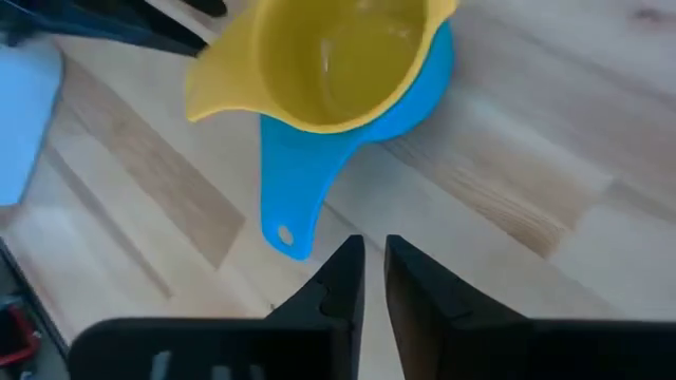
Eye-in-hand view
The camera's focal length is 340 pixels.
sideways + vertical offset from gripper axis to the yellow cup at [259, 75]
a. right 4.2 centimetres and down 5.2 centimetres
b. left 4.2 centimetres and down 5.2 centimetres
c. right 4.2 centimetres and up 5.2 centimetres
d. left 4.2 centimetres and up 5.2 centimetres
d. left 4.2 centimetres and up 5.2 centimetres
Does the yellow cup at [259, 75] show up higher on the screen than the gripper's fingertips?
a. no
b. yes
b. yes
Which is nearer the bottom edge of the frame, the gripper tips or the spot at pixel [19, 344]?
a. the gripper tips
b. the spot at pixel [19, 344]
b. the spot at pixel [19, 344]
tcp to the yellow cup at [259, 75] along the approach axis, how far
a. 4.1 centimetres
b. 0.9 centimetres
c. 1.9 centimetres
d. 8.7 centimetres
a. 4.1 centimetres
